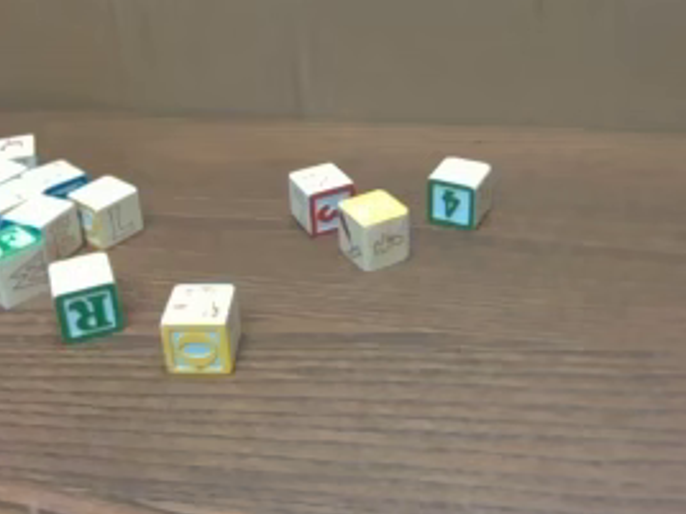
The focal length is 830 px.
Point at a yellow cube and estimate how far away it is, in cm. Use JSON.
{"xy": [374, 221], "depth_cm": 44.2}
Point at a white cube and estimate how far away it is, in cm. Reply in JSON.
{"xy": [108, 198], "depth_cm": 48.4}
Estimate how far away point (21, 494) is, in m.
0.324
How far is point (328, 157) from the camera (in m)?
0.587
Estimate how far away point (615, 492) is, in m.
0.311
